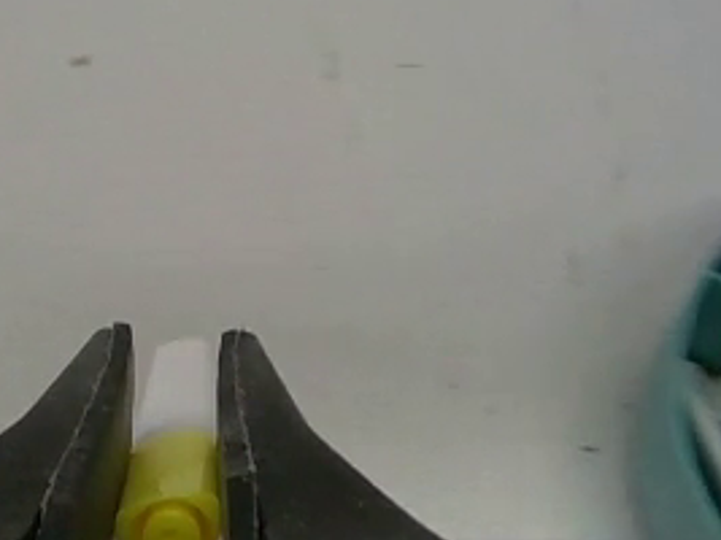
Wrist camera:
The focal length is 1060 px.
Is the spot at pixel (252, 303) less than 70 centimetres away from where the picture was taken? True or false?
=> true
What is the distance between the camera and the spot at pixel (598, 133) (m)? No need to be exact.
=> Roughly 0.44 metres from the viewpoint.
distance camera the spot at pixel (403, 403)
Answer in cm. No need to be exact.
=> 40 centimetres from the camera.
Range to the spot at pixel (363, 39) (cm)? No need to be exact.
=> The depth is 46 centimetres.
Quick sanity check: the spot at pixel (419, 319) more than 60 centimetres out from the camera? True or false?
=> false
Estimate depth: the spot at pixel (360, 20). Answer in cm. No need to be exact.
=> Around 46 centimetres.
